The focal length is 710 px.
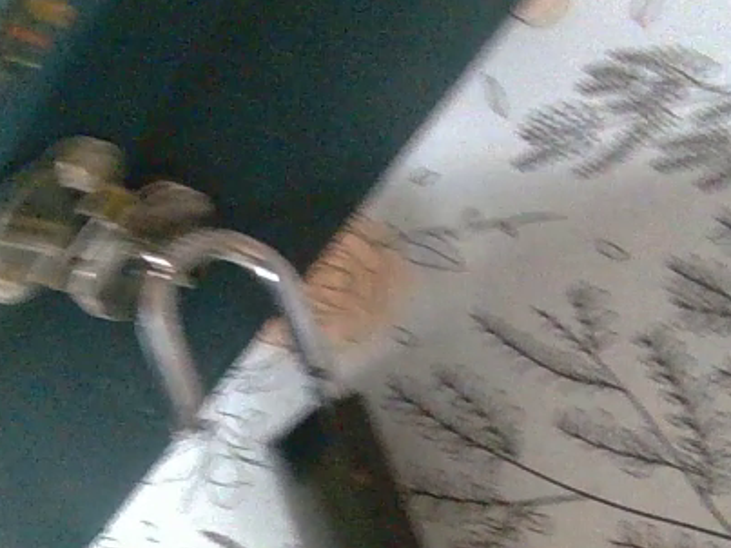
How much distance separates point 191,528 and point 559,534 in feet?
0.230

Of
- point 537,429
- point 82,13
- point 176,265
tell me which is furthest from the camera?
point 537,429

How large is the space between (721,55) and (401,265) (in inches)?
2.45

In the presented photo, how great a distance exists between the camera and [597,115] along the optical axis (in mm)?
126

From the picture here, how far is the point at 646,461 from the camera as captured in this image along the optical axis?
4.34 inches

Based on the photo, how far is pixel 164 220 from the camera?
0.092 meters

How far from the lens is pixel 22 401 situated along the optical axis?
96 millimetres

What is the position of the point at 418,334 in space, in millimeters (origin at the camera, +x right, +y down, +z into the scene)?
(9, 11, 128)

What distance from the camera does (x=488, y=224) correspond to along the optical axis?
12.8cm

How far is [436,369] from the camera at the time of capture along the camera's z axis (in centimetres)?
12.5

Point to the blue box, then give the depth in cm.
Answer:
(278,53), 9.3 cm

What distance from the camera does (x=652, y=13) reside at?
127 millimetres

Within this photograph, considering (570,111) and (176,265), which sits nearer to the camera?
(176,265)

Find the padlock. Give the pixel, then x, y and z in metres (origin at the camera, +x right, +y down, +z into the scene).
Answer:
[350,516], at (-0.002, 0.034, 0.099)

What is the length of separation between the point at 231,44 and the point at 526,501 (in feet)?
0.271

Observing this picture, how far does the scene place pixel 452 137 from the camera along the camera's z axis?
0.135 metres

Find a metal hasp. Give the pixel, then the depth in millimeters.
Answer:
(69, 234), 81 millimeters

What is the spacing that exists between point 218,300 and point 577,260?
0.061 meters

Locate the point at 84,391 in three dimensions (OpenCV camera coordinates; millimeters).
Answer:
(-43, 18, 106)

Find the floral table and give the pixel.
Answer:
[713, 253]

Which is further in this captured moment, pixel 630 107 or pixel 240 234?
pixel 630 107
